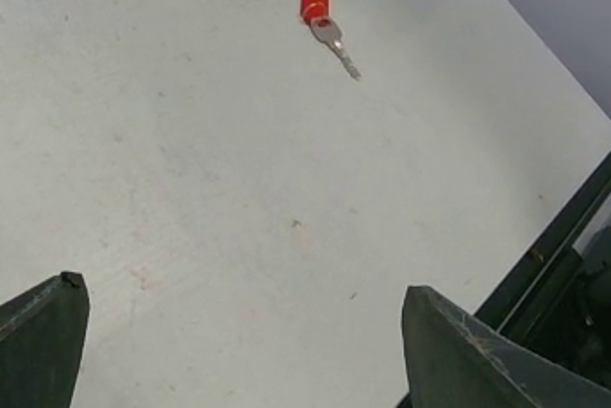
With respect to the fingers, the key at pixel (326, 29) is located on the right.
Looking through the camera, the key at pixel (326, 29) is about 490 mm away.
